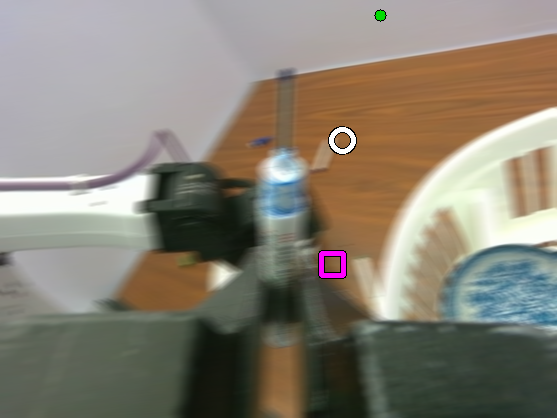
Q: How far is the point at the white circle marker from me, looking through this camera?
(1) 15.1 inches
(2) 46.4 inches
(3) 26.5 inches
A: (3) 26.5 inches
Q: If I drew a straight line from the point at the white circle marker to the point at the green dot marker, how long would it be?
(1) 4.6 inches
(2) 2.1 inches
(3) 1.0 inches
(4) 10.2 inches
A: (4) 10.2 inches
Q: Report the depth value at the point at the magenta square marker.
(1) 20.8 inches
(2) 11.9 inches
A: (1) 20.8 inches
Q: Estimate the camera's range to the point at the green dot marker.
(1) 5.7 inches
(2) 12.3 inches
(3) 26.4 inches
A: (3) 26.4 inches
